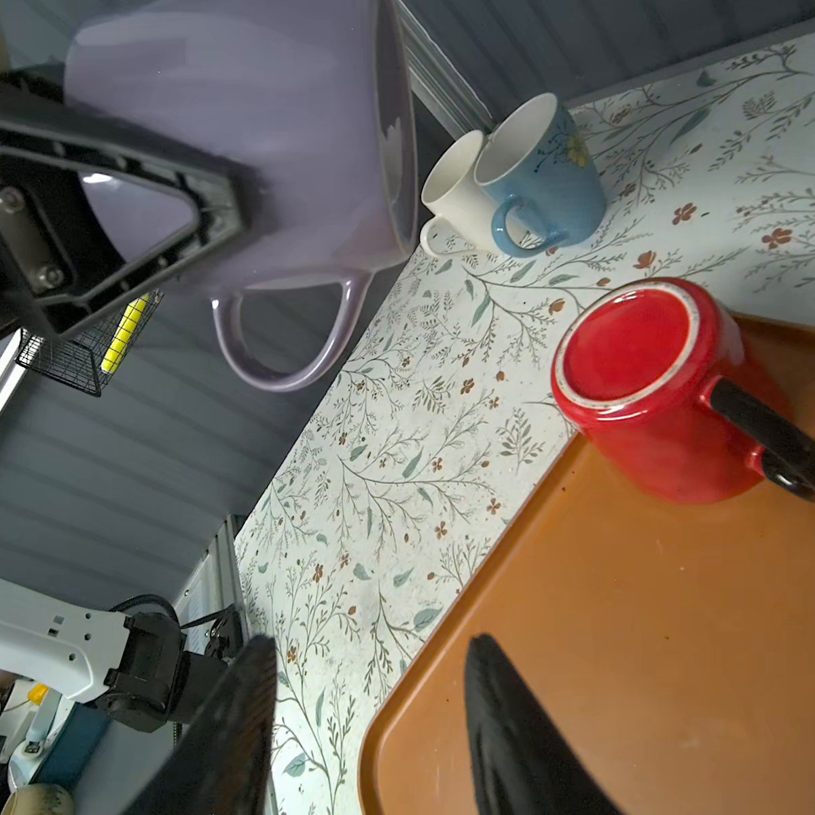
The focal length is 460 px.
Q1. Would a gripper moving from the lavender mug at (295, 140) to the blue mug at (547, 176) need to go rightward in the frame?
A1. yes

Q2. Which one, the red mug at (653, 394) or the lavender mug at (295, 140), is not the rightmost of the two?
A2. the lavender mug

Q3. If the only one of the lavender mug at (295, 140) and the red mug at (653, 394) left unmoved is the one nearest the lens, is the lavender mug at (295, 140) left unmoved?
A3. yes

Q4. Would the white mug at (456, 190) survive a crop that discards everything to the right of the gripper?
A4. no

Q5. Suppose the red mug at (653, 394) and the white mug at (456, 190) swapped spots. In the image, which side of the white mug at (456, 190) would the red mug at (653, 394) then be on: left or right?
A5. left

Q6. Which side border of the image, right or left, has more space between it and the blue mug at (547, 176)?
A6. left

